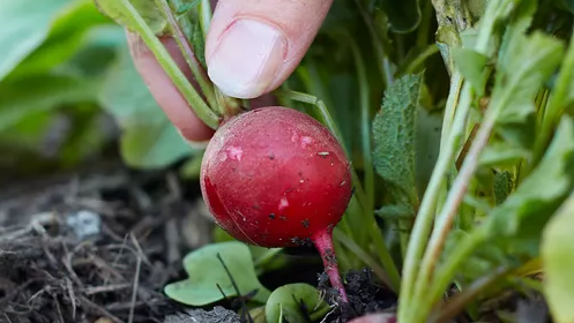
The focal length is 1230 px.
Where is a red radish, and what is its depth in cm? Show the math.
Position in the image: (277, 182)
Edges: (224, 125), (344, 300)
Span in the image = √((344 - 224)² + (300 - 125)²) = 212 px
Real span ≈ 4.2 cm
Depth = focal length × real span / span in the image = 1230 × 4.2 / 212 = 24.4 cm
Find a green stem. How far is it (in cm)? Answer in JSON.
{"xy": [446, 156], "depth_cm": 22.5}
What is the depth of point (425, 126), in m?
0.275
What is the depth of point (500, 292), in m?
0.226
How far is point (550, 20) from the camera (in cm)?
24.1
